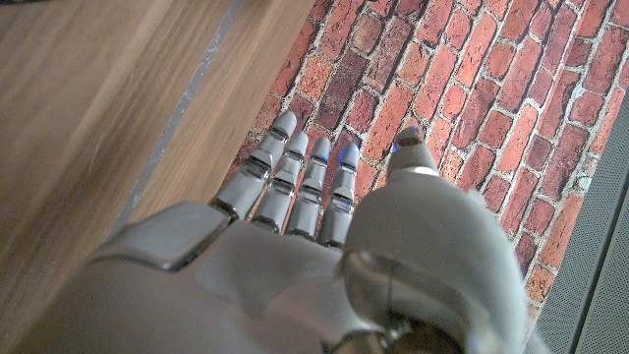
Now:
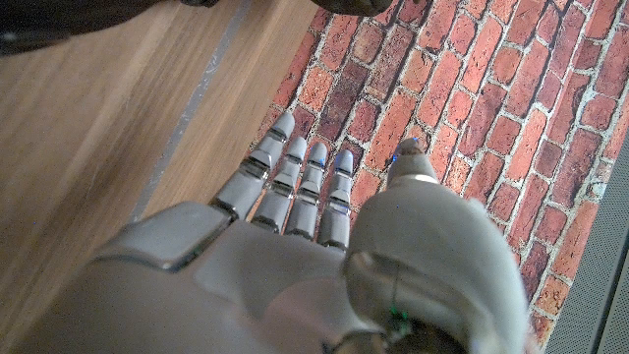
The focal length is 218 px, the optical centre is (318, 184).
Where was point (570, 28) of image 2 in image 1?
[562, 25]
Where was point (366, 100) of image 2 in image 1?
[364, 91]
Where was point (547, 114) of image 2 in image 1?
[539, 109]
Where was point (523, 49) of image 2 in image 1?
[516, 45]
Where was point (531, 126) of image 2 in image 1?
[522, 121]
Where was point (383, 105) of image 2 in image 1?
[381, 96]
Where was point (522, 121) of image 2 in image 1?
[513, 116]
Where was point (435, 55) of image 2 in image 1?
[432, 49]
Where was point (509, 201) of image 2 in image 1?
[500, 193]
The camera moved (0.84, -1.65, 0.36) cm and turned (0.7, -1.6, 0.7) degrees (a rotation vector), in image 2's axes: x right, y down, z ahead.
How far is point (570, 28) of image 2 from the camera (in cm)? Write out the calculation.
Match in image 1: (562, 25)
Lens distortion: small, but non-square pixels can throw off triangulation
Depth by eye ≈ 58.0 cm
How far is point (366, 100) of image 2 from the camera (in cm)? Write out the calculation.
Match in image 1: (364, 91)
Lens distortion: small, but non-square pixels can throw off triangulation
Depth by eye ≈ 53.4 cm
